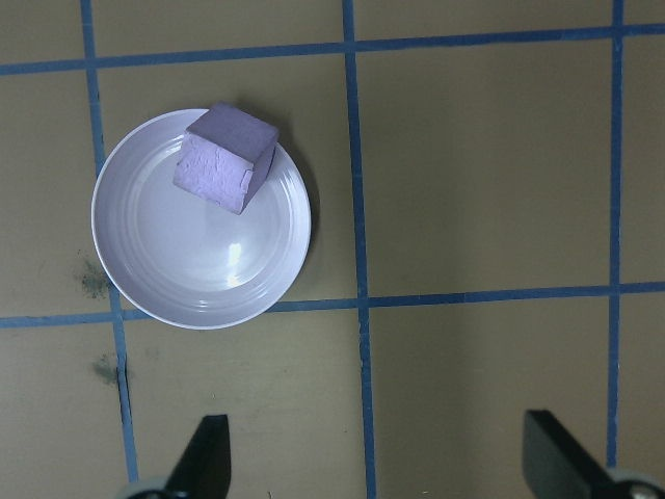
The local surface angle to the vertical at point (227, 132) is 30°.
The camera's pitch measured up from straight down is 7°.
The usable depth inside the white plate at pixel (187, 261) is 2.2 cm.
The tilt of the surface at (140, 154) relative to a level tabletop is 37°.
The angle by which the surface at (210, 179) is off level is 32°.
